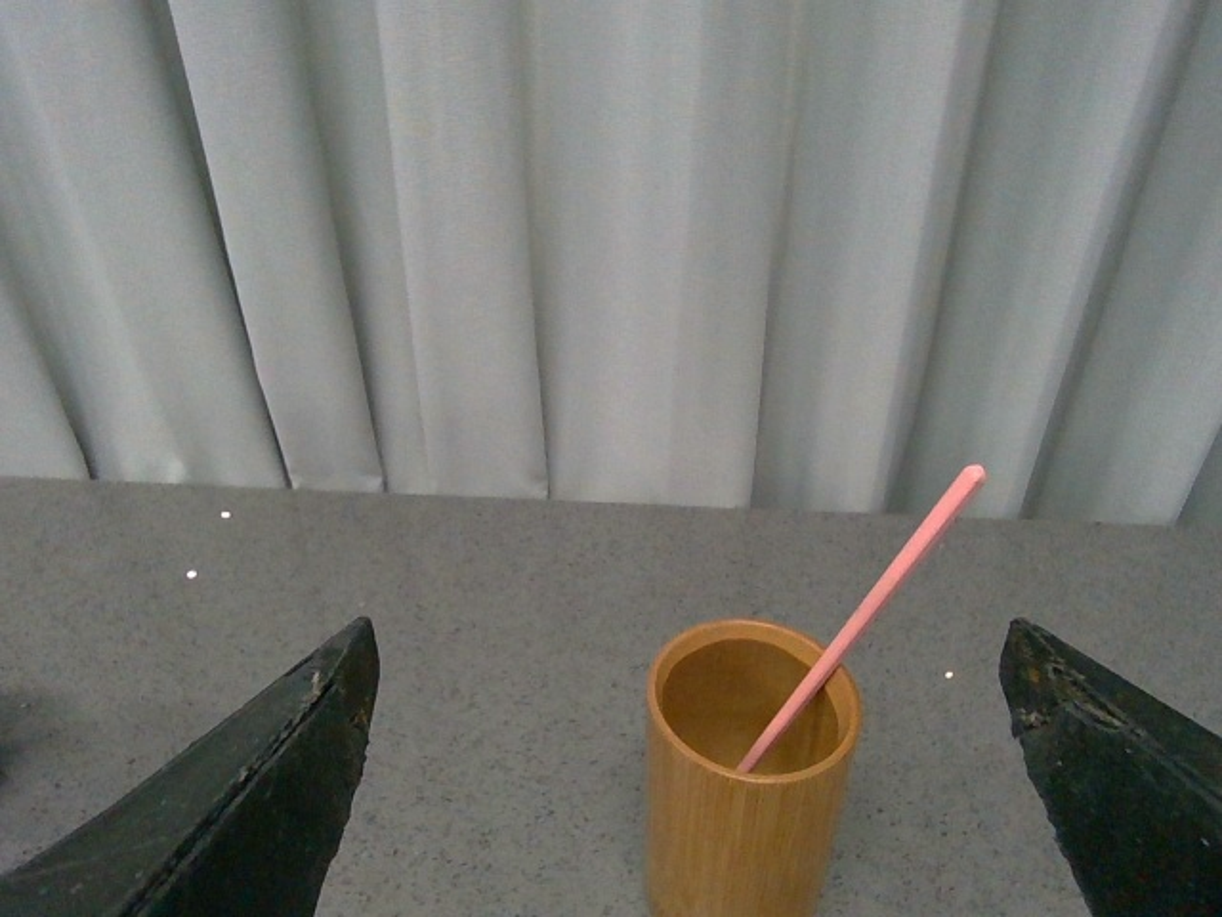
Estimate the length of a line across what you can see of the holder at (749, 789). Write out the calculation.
Actual span ≈ 7.5 cm
Opposite edges: (649, 767), (849, 769)
Span in pixels = sqrt((849 - 649)^2 + (769 - 767)^2) = 200 px
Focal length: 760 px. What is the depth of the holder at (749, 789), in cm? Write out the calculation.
Distance = focal length * actual span / span in pixels = 760 * 7.5 / 200 = 28.5 cm
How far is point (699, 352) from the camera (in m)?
0.562
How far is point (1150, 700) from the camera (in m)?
0.081
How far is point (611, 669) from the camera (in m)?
0.475
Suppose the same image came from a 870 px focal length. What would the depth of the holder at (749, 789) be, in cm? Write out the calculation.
Distance = focal length * actual span / span in pixels = 870 * 7.5 / 200 = 32.6 cm
